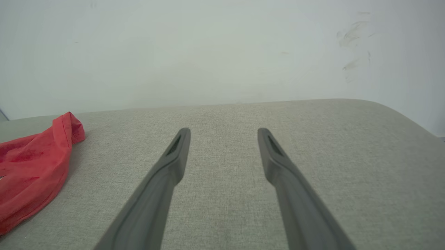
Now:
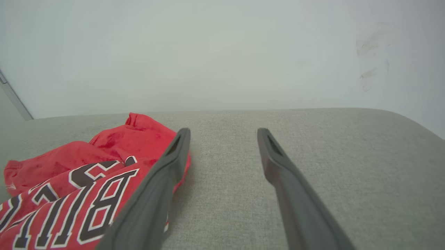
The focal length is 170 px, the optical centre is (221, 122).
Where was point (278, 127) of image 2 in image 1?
[260, 120]
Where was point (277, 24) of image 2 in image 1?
[259, 15]
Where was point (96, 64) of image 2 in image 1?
[72, 60]
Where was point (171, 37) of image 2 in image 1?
[150, 30]
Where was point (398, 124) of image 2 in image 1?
[379, 114]
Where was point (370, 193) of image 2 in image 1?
[349, 183]
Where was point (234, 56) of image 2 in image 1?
[216, 49]
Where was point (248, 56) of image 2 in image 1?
[230, 48]
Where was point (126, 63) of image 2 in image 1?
[104, 59]
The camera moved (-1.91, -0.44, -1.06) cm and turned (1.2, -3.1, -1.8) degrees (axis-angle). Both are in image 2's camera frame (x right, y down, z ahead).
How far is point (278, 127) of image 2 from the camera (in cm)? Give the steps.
Same point in image 1: (260, 120)
Lens distortion: small
With the camera's turn undone = (260, 120) rotated by (-1.2, 3.1, 1.8) degrees = (270, 125)
Disparity in x = 270 - 278 = -8 px, too small to triangulate
Depth by eye ≈ 32.2 cm
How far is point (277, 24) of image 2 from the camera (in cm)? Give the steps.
Same point in image 1: (259, 15)
Lens distortion: small
With the camera's turn undone = (259, 15) rotated by (-1.2, 3.1, 1.8) degrees = (272, 20)
Disparity in x = 272 - 277 = -5 px, too small to triangulate
Depth by eye ≈ 47.8 cm
